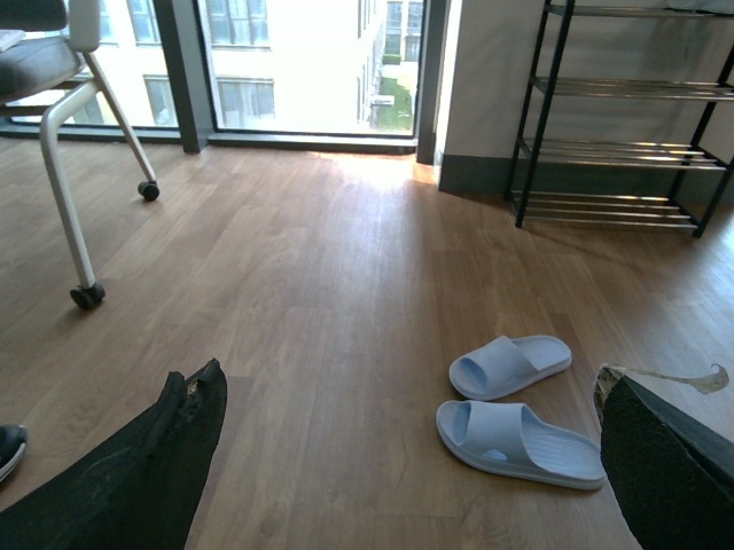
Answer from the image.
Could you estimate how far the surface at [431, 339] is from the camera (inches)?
33.5
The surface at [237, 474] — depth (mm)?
627
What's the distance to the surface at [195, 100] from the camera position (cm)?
169.7
